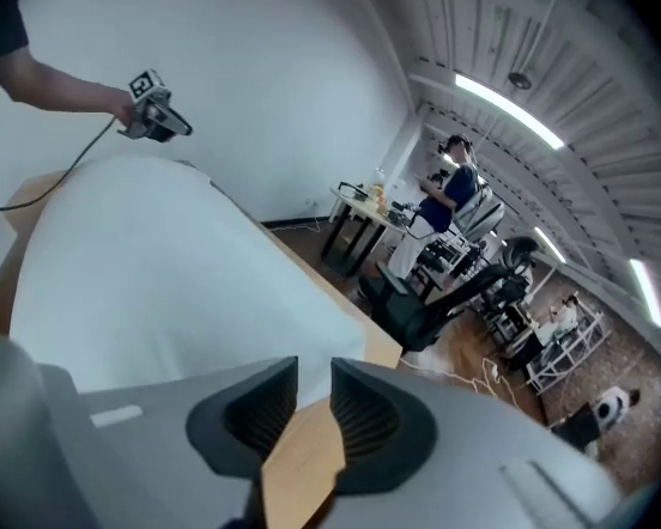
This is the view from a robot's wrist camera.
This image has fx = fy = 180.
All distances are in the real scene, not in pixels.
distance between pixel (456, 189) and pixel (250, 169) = 1.72 m
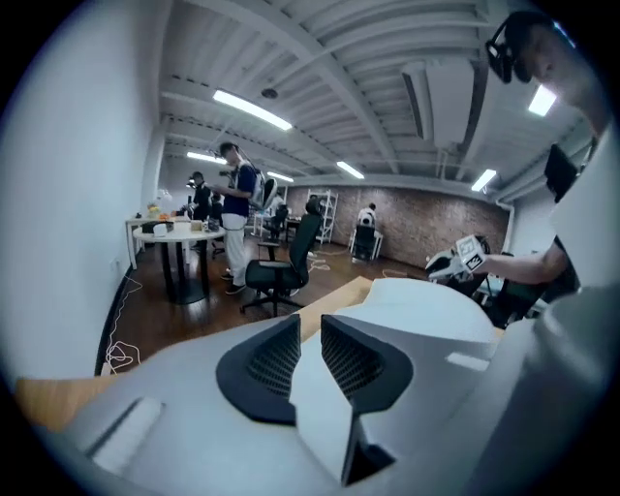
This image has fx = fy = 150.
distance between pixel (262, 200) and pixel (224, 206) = 0.43 m
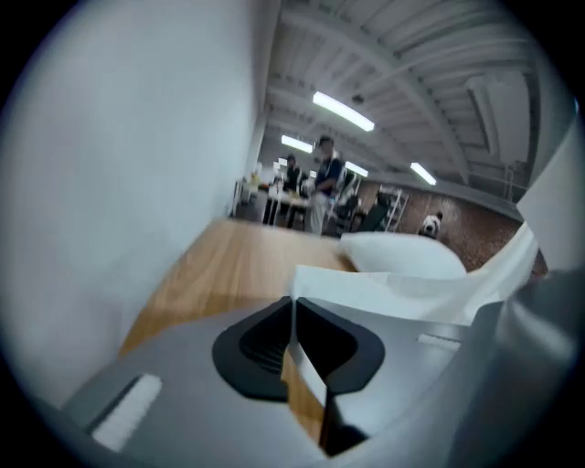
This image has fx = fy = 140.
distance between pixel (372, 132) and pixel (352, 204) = 2.17 m
